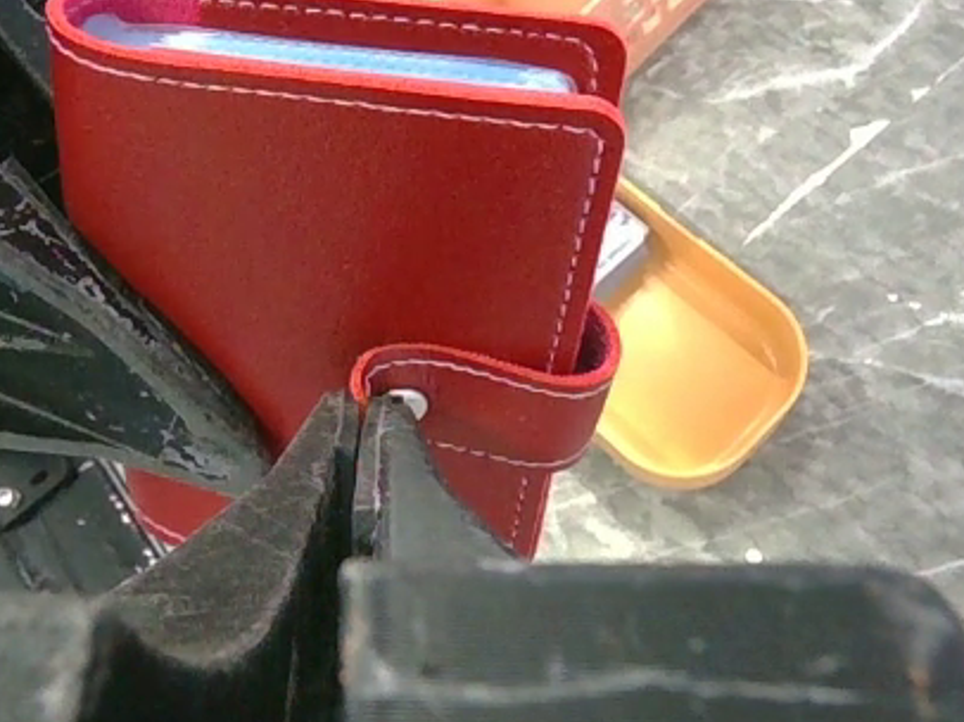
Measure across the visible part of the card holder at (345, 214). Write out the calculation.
Actual span ≈ 7.1 cm
Edges: (78, 229), (590, 291)
Apparent span = √((590 − 78)² + (291 − 229)²) = 516 px
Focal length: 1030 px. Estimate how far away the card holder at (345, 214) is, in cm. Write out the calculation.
Depth = focal length × actual span ÷ apparent span = 1030 × 7.1 ÷ 516 = 14.2 cm
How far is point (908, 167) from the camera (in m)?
0.53
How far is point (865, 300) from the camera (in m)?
0.51
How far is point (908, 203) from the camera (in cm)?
51.9
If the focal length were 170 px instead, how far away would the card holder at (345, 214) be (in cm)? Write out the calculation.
Depth = focal length × actual span ÷ apparent span = 170 × 7.1 ÷ 516 = 2.3 cm
